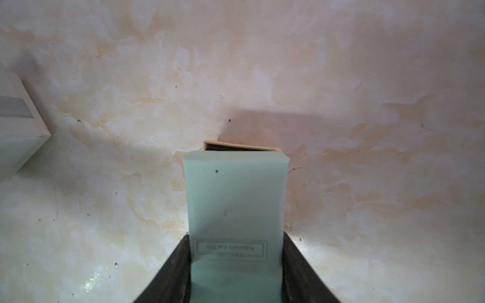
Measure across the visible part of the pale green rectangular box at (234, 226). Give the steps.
True size ≈ 4.5 cm
Opposite edges: (189, 226), (283, 226)
Size in pixels = 283 - 189 = 94 px
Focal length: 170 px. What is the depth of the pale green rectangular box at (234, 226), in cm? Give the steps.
Depth = focal length · true size / size in pixels = 170 · 4.5 / 94 = 8.1 cm
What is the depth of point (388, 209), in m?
0.114
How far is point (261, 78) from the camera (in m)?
0.125
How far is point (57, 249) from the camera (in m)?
0.165
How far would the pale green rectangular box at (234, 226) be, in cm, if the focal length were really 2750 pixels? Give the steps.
Depth = focal length · true size / size in pixels = 2750 · 4.5 / 94 = 131.6 cm
